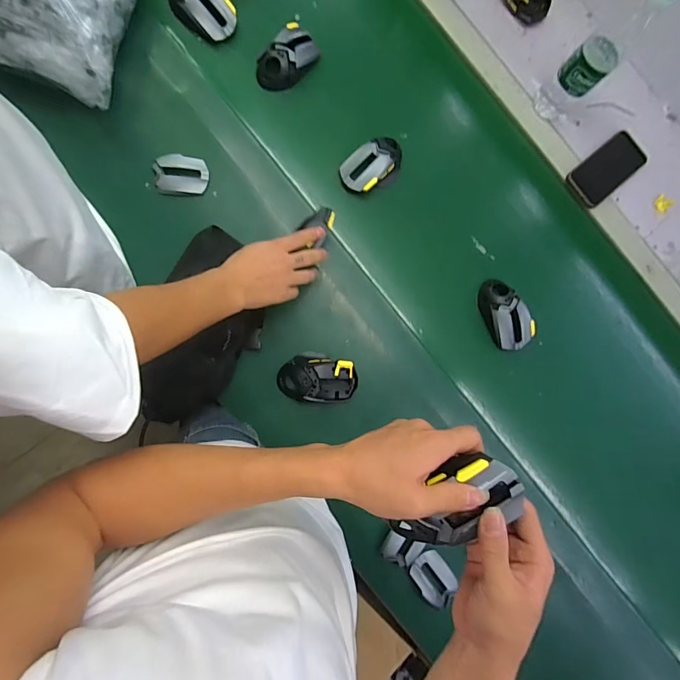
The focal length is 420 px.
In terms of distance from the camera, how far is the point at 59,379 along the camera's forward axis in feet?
0.786

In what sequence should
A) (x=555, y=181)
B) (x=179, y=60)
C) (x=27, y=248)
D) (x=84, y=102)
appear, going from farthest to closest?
1. (x=555, y=181)
2. (x=179, y=60)
3. (x=84, y=102)
4. (x=27, y=248)

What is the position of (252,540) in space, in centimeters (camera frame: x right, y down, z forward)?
(-7.7, 17.6, 36.1)

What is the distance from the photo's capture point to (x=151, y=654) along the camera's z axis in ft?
0.640

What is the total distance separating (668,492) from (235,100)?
1325mm

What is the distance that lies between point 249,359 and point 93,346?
1.187 ft

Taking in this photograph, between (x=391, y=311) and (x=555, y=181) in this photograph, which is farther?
(x=555, y=181)

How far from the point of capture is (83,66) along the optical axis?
551 millimetres

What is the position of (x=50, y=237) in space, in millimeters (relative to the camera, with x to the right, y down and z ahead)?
(-294, -104, 411)

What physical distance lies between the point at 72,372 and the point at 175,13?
2.219 feet

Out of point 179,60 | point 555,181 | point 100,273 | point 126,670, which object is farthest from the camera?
point 555,181

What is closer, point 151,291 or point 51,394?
point 51,394

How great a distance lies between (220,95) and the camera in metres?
0.660

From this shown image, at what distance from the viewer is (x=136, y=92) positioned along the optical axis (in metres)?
0.626

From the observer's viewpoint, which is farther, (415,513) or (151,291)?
(151,291)

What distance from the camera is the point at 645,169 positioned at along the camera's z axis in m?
0.764

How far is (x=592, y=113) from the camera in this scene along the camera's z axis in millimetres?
758

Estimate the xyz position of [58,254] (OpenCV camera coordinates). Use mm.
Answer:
(-297, -90, 427)

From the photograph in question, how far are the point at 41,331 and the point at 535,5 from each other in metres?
0.936

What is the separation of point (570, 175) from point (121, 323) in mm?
759

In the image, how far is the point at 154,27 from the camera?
639 millimetres

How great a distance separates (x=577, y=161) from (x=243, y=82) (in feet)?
1.943

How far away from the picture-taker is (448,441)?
1.082 ft
